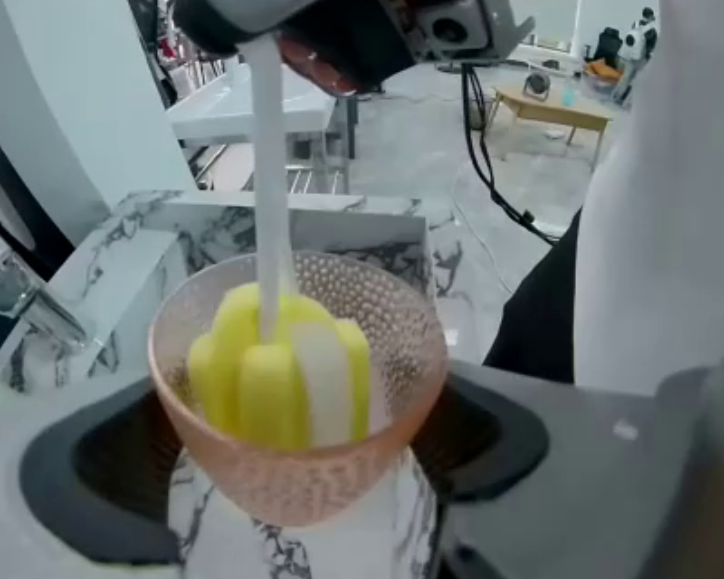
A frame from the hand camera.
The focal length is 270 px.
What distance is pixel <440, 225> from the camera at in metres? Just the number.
0.279
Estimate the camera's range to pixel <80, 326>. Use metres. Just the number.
0.199
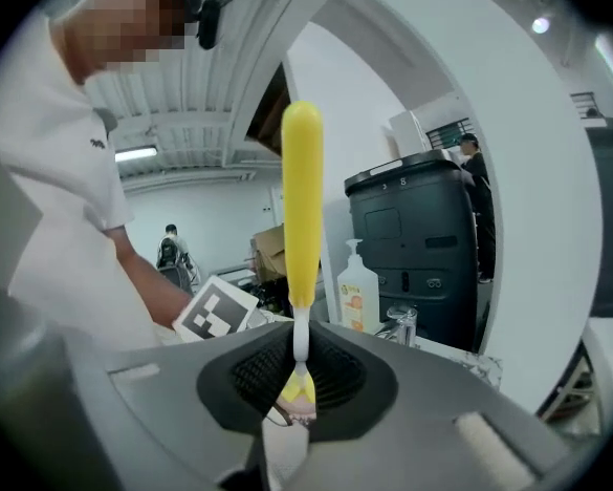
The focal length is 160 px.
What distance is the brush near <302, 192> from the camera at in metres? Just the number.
0.074
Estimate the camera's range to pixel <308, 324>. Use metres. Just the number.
0.096
